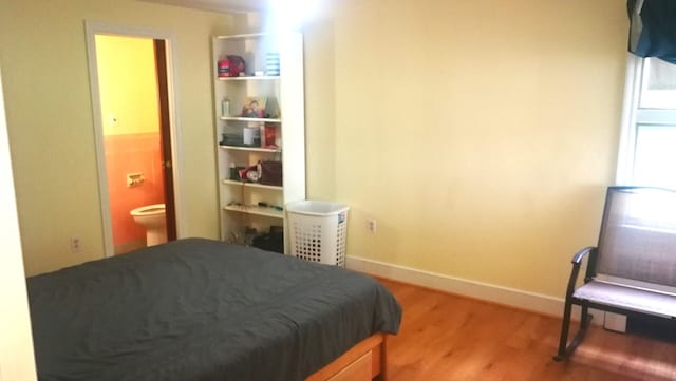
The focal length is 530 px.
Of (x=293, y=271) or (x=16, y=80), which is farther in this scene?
(x=16, y=80)

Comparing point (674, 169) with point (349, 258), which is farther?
point (349, 258)

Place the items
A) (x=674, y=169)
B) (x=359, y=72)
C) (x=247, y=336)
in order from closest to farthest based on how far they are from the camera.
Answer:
(x=247, y=336) → (x=674, y=169) → (x=359, y=72)

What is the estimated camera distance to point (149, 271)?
288 cm

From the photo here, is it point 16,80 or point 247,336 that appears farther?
point 16,80

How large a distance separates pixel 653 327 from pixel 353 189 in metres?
2.34

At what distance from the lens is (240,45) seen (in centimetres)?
477

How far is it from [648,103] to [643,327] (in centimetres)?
140

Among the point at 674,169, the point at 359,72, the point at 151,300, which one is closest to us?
the point at 151,300

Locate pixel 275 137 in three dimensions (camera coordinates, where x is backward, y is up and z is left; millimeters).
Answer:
(-4648, 467, 555)

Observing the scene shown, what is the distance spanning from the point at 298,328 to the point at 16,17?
2807 millimetres

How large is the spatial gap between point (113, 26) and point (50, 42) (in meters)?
0.51

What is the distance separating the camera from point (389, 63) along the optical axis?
13.3 ft

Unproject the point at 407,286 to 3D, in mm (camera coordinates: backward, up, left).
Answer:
(-4145, -757, -545)

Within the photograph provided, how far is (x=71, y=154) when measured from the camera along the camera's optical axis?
378cm

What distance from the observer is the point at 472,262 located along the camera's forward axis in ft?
12.8

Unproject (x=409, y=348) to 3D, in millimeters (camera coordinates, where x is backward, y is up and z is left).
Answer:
(-3133, -944, -425)

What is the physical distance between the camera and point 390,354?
3064 mm

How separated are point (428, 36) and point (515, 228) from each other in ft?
4.97

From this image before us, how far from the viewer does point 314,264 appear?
2.96 m

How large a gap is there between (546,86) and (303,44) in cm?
201

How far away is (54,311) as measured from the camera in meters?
2.37

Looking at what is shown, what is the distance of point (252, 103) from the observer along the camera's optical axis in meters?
4.68
